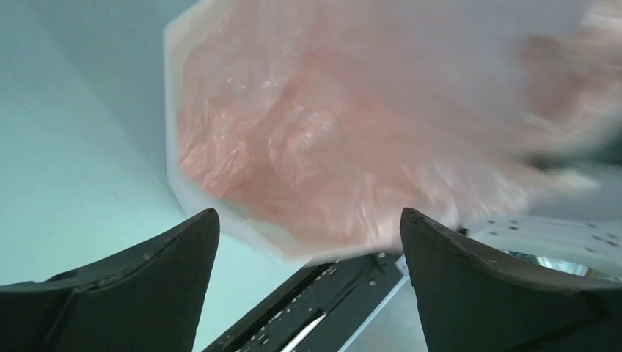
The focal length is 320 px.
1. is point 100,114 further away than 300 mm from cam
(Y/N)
Y.
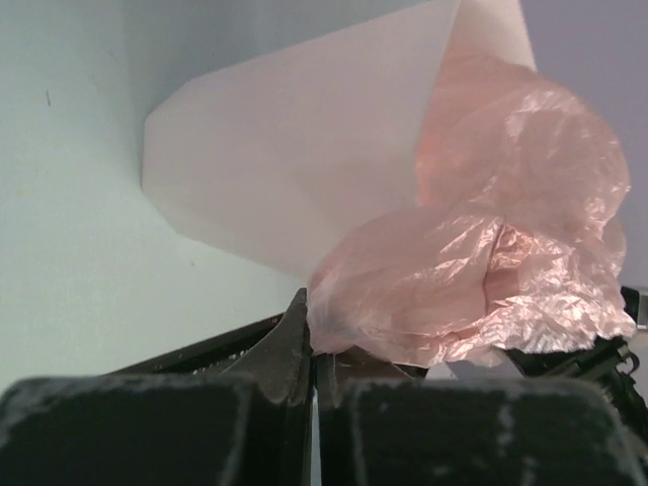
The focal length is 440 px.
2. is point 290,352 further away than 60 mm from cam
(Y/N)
Y.
